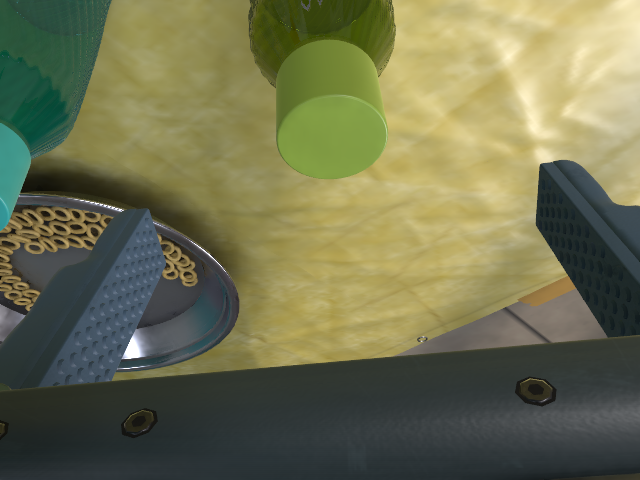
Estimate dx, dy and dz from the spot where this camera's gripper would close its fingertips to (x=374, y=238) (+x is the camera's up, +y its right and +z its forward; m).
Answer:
(-0.005, 0.066, 0.576)

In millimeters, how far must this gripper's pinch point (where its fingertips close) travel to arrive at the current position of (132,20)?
403

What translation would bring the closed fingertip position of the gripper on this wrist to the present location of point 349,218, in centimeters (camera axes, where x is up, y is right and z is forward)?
(2.0, 3.1, 53.9)

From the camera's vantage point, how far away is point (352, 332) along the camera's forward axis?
0.942m

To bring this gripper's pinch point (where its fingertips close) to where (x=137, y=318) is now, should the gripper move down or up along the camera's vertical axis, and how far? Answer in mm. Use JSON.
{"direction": "down", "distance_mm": 28}

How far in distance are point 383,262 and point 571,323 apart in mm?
402

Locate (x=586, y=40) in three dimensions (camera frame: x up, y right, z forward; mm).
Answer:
(186, 248, 520)

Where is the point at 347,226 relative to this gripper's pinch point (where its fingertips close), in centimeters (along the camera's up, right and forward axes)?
(1.0, 2.9, 55.3)

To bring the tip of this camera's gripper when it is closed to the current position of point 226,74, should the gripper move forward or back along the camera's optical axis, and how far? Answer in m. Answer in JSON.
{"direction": "forward", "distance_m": 0.364}

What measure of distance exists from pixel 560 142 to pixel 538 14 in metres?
0.171

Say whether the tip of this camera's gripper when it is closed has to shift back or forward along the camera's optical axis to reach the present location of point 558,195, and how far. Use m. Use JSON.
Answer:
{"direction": "back", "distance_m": 0.024}

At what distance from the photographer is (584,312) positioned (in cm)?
93.2

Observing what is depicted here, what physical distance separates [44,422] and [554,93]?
0.589 meters

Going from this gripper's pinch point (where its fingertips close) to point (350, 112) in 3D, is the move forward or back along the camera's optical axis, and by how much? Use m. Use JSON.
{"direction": "forward", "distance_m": 0.059}

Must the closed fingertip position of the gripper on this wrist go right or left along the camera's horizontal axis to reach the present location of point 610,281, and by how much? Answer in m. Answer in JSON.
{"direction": "right", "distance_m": 0.054}

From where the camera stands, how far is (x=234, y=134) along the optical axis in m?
0.586

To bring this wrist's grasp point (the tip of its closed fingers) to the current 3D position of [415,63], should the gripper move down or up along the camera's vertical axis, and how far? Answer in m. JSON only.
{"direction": "up", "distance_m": 0.161}

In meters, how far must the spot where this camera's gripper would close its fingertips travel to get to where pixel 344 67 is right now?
0.090

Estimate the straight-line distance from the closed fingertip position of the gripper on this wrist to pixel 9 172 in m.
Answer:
0.181

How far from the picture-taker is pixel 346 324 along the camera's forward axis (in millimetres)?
912
